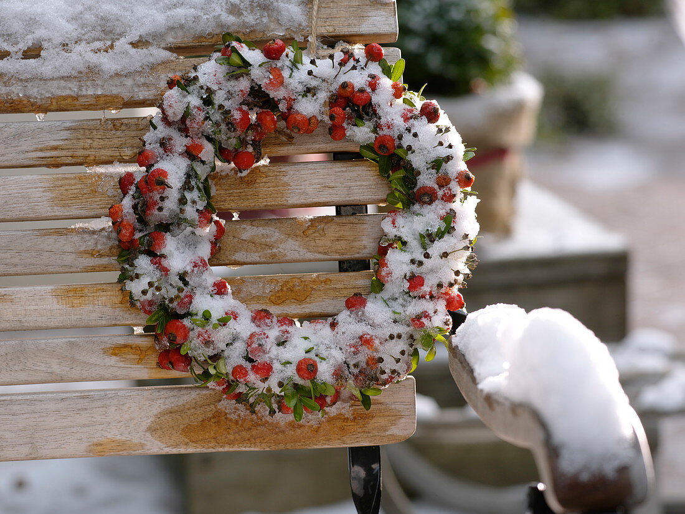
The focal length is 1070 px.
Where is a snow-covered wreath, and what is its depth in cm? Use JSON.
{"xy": [194, 231], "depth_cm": 86.5}
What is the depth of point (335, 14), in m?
0.880
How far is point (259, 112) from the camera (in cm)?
85.8
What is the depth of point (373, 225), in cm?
89.3
